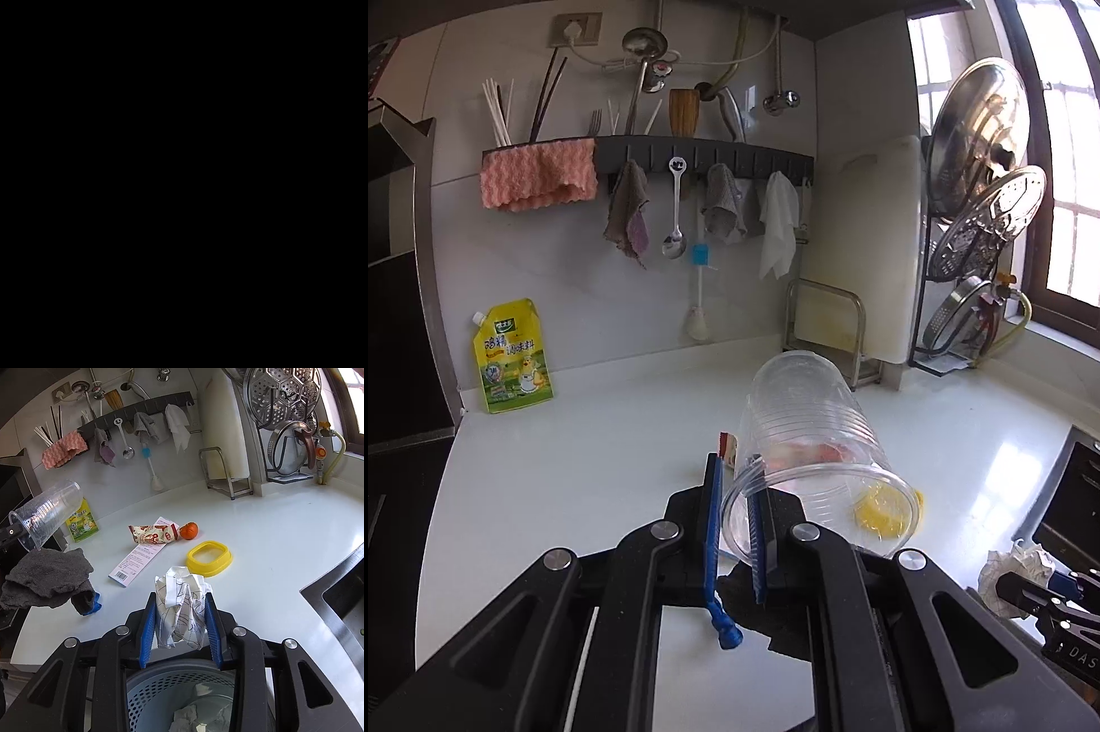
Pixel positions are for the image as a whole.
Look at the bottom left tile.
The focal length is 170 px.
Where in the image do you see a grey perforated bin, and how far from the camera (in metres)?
(180,698), 0.280 metres

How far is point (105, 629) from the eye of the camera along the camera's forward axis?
223 mm

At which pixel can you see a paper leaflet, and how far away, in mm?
[140, 561], 335 mm

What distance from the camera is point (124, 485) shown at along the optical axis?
24.48 inches

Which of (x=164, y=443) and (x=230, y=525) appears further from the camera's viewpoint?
(x=164, y=443)

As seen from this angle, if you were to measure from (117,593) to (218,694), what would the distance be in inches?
11.54

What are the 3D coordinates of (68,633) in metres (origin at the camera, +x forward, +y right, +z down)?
(0.228, -0.200, 0.144)

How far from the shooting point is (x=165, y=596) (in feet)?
0.340

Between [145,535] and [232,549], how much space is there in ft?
0.601

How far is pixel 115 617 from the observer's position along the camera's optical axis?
0.783 feet

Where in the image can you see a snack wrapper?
(154, 534)

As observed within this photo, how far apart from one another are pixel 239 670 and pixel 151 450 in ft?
2.251

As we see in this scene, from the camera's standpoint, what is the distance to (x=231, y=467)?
0.428 metres

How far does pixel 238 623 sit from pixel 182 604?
11.4 centimetres

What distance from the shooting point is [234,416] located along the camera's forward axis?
1.069 feet

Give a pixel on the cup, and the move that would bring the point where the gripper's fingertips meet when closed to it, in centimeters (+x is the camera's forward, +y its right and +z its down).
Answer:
(48, 513), offset (1.9, -14.7, -8.5)

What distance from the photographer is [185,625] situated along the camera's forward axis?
95 mm

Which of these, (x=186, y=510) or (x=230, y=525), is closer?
(x=230, y=525)

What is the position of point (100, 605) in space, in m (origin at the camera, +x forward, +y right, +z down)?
(0.264, -0.141, 0.095)

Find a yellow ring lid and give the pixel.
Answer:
(209, 558)

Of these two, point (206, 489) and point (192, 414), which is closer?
point (192, 414)

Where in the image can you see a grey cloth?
[45, 578]

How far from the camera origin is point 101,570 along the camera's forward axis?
37.0 cm
